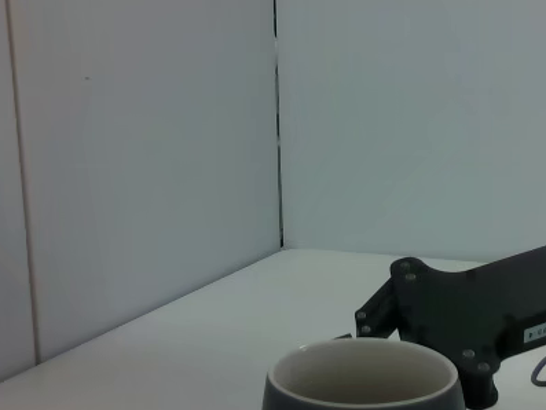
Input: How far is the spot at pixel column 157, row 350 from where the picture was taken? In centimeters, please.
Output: 65.0 centimeters
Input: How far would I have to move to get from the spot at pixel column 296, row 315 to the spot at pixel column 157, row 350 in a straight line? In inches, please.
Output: 5.3 inches
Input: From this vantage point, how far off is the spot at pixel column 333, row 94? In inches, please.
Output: 36.3 inches
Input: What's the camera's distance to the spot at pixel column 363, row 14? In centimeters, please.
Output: 88.9 centimeters
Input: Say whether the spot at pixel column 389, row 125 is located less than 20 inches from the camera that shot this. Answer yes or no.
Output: no
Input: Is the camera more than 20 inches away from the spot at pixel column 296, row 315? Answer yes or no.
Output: yes
